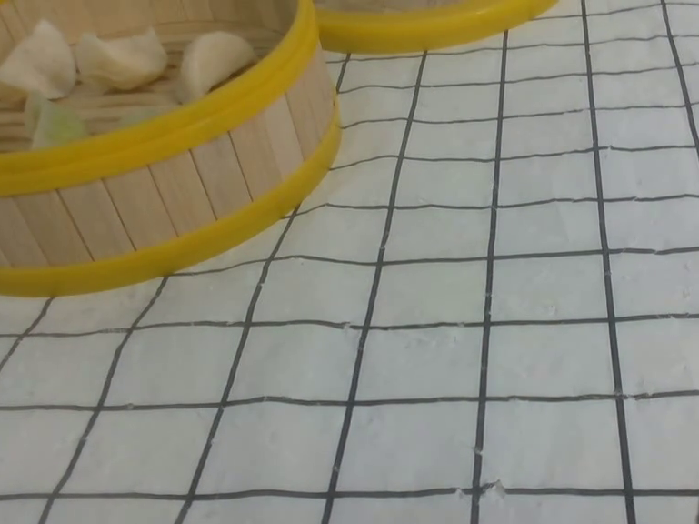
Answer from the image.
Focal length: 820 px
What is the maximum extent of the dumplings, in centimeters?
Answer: The physical length of the dumplings comes to roughly 4.7 cm.
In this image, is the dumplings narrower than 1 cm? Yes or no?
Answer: No
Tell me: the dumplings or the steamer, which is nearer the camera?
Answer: Comparing how far the dumplings and the steamer are from the camera, the nearer is the steamer.
